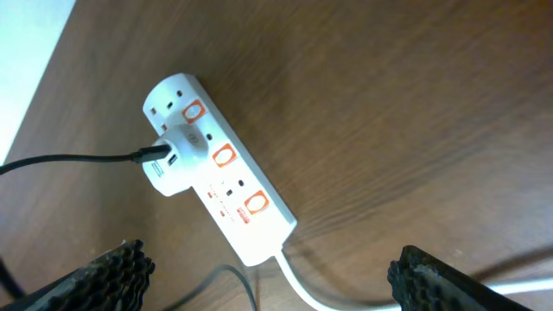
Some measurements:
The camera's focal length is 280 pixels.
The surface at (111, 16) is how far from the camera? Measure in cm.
34.6 centimeters
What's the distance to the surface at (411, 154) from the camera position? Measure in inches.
8.7 inches
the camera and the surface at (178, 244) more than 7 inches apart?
Yes
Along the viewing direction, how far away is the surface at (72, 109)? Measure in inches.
16.0 inches
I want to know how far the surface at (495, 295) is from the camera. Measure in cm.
6.1 centimeters
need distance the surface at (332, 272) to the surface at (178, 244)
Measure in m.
0.194 meters
